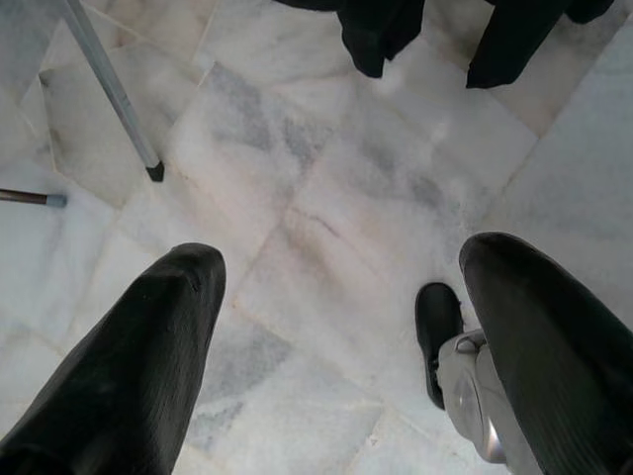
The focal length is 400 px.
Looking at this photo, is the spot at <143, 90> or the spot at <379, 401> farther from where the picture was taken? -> spot at <143, 90>
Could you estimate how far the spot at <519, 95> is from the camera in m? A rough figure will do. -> 0.62
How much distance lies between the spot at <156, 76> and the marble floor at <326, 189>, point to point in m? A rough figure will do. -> 0.39
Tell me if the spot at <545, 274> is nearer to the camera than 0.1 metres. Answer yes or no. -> Yes
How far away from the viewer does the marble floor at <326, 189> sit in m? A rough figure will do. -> 0.67
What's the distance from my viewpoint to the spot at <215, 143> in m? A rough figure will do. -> 0.70
